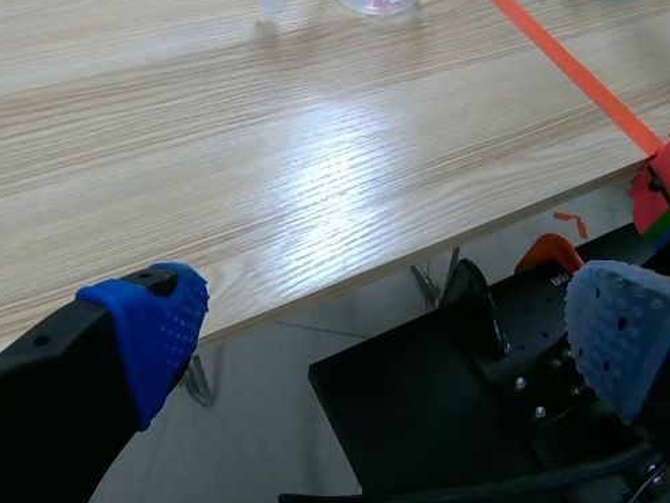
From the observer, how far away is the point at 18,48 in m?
0.36

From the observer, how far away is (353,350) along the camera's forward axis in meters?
0.52

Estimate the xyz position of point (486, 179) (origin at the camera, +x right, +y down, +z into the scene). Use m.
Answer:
(0.094, -0.045, 0.331)

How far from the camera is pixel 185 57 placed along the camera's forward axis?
36.7 cm

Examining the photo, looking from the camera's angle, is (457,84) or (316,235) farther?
(457,84)

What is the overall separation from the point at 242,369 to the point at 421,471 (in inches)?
23.00

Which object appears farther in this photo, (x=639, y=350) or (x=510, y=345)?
(x=510, y=345)

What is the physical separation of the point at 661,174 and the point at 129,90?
0.35 meters

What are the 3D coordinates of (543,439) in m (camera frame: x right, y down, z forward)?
(0.184, 0.167, 0.463)

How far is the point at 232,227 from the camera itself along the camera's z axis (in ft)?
0.97

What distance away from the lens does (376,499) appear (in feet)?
1.41

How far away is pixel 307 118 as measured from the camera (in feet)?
1.14

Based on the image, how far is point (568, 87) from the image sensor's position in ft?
1.27

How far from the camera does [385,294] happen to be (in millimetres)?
1094

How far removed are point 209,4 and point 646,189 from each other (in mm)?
339

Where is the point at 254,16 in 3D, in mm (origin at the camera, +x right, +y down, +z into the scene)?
(-59, -173, 397)

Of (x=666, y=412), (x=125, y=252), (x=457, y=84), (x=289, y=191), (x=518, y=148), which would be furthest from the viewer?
(x=457, y=84)

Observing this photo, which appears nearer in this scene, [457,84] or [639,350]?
[639,350]

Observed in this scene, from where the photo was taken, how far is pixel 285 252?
0.951 ft

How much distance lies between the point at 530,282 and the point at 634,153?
0.22 m

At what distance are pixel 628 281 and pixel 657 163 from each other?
1.008ft

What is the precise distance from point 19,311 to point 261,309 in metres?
0.12

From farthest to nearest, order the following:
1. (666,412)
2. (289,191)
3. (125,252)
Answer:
(289,191), (125,252), (666,412)
